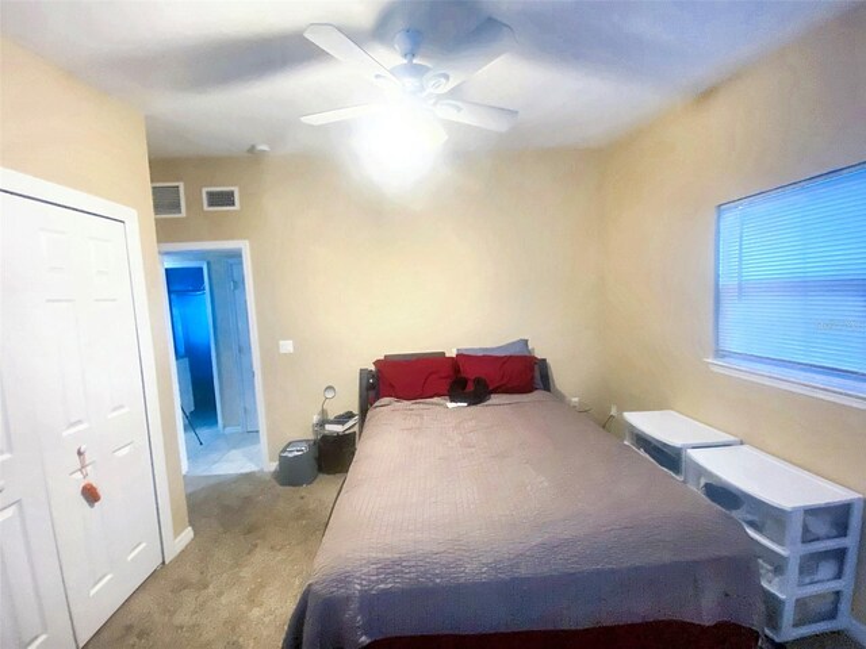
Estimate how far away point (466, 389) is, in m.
2.863
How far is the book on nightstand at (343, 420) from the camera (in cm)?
317.4
